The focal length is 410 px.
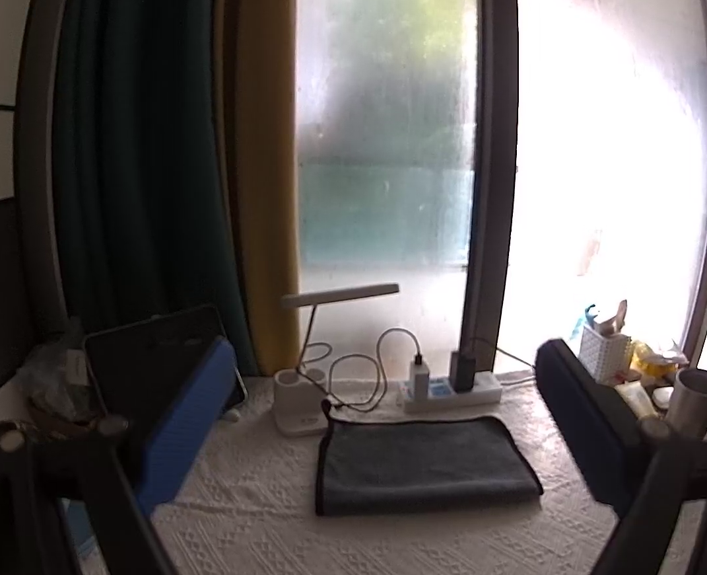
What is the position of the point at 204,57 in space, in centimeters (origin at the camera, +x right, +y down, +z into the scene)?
(-22.0, -32.1, 48.4)

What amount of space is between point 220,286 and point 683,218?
1189 mm

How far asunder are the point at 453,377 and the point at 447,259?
271 mm

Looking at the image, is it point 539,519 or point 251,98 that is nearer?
point 539,519

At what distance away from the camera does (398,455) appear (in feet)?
1.881

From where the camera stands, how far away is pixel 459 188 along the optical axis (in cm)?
80.6

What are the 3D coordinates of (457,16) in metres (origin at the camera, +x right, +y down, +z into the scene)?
(0.209, -0.554, 0.676)

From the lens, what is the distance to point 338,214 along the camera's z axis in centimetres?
80.3

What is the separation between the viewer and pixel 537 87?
71.3 cm

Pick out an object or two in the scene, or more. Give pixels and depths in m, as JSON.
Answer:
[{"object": "white holder", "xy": [606, 359], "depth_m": 0.679}, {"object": "dark grey towel", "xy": [424, 464], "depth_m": 0.549}, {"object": "white patterned tablecloth", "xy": [352, 567], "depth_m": 0.386}, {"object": "steel cup", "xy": [695, 398], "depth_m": 0.404}, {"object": "white desk lamp", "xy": [312, 369], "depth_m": 0.690}, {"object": "tablet", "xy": [154, 369], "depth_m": 0.561}]

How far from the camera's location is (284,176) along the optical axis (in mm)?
597

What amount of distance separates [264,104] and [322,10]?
29.4 cm

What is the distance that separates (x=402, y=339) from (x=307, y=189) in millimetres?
396

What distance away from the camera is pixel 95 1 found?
0.433m

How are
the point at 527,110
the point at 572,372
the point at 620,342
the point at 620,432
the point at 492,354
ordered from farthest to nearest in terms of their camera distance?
the point at 492,354
the point at 527,110
the point at 620,342
the point at 572,372
the point at 620,432

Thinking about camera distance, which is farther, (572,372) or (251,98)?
(251,98)

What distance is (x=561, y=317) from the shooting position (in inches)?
35.83

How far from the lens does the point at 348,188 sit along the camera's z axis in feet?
2.581
